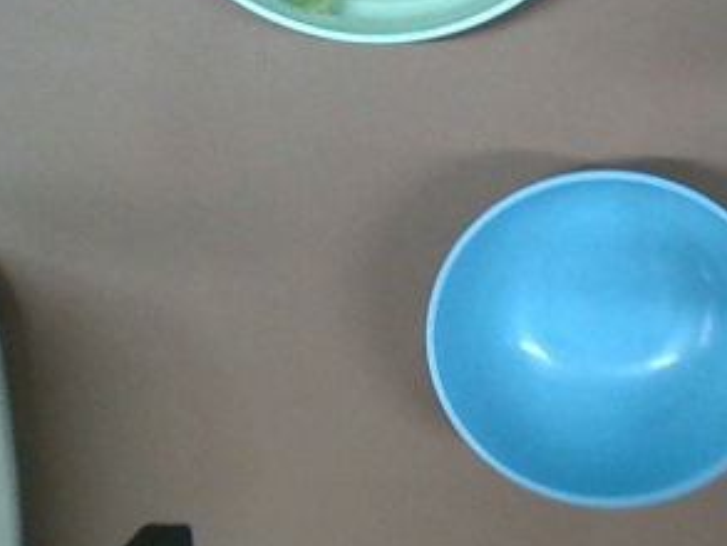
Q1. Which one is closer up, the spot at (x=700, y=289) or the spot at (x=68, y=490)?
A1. The spot at (x=700, y=289)

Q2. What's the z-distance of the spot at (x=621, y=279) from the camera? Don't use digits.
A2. Three hundred eighty-nine millimetres

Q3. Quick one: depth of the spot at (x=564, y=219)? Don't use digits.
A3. Three hundred eighty millimetres

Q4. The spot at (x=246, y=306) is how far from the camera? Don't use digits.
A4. Four hundred forty millimetres

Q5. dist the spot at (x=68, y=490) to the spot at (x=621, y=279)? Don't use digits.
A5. Two hundred eighty-three millimetres

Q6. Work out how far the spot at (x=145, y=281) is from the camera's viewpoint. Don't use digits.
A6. Four hundred forty-seven millimetres

